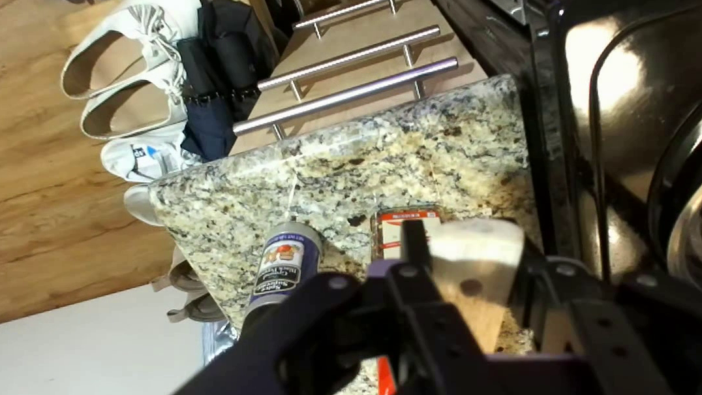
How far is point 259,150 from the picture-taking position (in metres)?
0.344

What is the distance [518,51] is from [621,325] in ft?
0.808

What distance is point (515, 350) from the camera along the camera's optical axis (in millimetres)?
431

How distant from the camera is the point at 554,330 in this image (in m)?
0.120

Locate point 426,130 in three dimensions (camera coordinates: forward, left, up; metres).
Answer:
(0.320, -0.051, 0.045)

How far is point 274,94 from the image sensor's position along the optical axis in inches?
21.06

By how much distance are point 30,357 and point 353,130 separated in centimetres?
141.8

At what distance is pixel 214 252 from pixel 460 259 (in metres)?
0.267

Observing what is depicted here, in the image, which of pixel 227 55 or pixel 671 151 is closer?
pixel 671 151

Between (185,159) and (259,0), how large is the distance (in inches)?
11.78

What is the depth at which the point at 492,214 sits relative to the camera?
1.162 feet

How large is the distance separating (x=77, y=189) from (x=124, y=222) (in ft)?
0.454

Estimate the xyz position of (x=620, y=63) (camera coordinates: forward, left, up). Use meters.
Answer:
(0.241, -0.139, 0.069)

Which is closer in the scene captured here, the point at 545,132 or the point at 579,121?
the point at 579,121

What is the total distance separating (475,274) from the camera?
0.150 m

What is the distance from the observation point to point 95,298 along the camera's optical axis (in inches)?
57.45

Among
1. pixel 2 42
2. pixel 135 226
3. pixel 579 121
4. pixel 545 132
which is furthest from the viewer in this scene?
pixel 135 226

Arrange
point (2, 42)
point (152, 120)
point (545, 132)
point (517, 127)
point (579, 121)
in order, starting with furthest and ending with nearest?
point (2, 42)
point (152, 120)
point (517, 127)
point (545, 132)
point (579, 121)

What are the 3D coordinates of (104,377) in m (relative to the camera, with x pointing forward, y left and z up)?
(1.188, 0.595, -0.436)

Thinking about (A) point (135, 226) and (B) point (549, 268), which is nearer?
(B) point (549, 268)

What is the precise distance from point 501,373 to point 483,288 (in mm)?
62

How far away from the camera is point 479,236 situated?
153mm

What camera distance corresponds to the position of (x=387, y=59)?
1.770 ft
